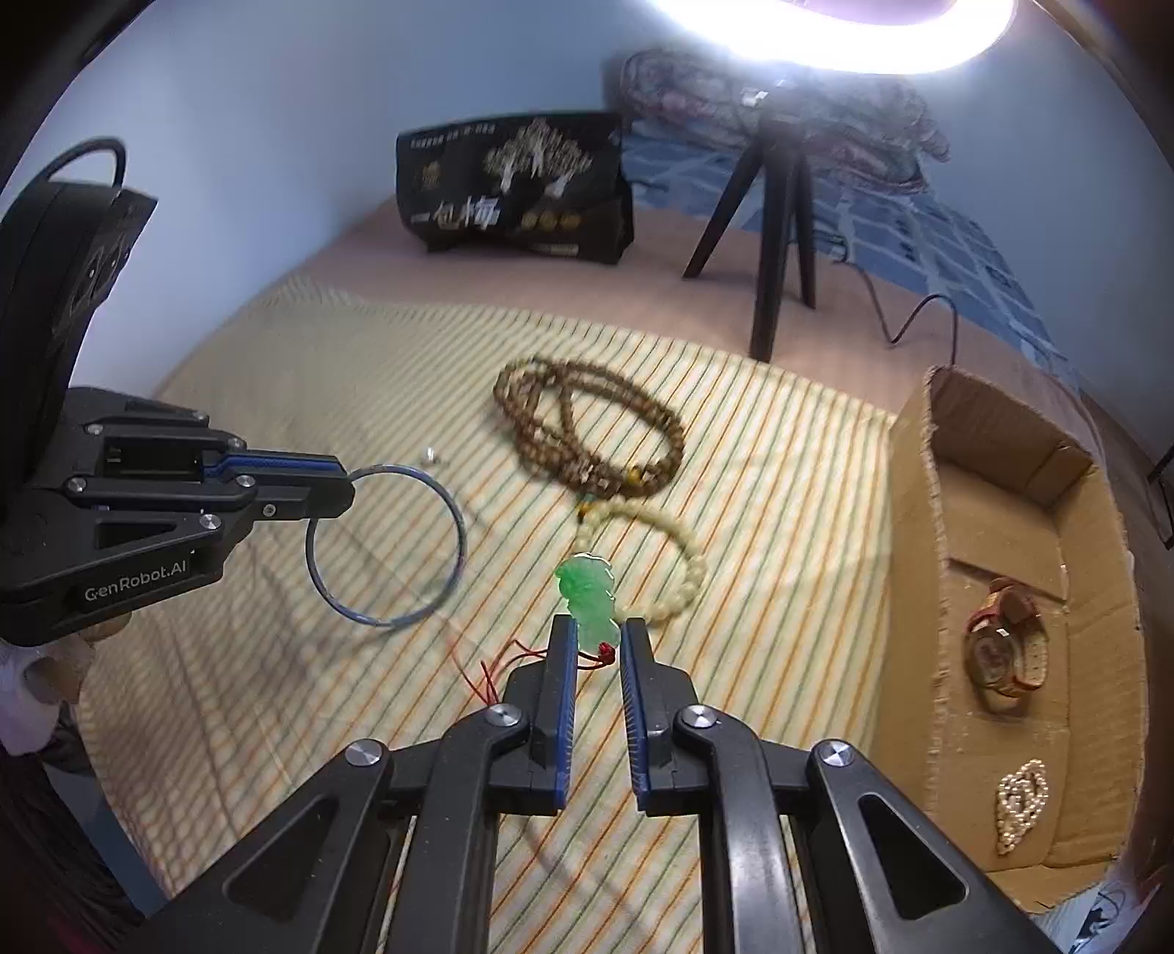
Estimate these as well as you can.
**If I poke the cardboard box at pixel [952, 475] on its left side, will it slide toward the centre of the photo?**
no

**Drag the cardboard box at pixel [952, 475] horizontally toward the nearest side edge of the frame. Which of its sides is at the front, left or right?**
right

